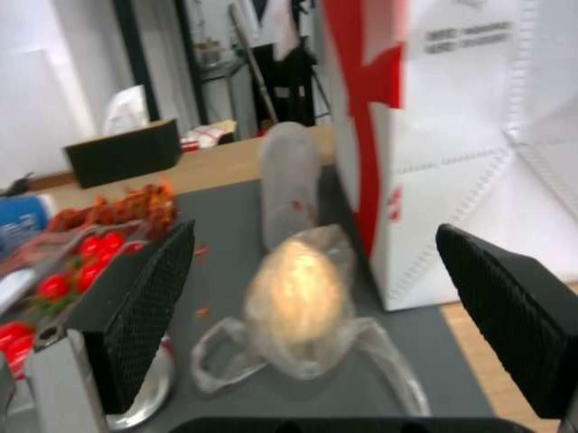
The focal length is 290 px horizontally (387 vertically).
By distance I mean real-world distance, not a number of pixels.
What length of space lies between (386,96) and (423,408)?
15.2cm

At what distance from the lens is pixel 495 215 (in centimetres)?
21.8

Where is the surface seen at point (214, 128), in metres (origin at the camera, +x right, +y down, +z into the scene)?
(-0.342, -0.298, 1.319)

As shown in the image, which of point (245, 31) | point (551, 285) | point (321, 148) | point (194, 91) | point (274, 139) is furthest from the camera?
point (245, 31)

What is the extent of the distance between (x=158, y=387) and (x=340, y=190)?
1.005 feet

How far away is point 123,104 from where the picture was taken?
0.685m

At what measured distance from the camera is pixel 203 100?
1.369m

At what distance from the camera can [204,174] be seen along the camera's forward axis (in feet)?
2.014

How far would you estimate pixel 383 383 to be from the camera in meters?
0.203

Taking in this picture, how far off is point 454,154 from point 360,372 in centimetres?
13.4

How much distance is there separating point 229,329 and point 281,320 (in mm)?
76

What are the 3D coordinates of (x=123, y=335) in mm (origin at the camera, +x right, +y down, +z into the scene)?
(-41, 22, 72)

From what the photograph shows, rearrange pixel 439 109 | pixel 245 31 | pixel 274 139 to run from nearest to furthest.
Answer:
pixel 439 109, pixel 274 139, pixel 245 31

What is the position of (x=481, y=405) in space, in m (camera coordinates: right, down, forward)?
(0.119, 0.088, 0.180)

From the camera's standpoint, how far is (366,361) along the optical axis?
219mm

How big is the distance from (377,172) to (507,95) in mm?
91

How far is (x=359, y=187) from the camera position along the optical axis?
0.277m

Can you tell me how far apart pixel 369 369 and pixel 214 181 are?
1.411 ft

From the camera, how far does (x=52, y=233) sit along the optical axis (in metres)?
0.435

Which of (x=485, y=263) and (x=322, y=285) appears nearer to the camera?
(x=485, y=263)

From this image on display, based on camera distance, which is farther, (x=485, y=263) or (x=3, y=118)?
(x=3, y=118)

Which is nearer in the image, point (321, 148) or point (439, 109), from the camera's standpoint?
point (439, 109)

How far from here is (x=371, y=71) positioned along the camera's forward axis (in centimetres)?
20.4
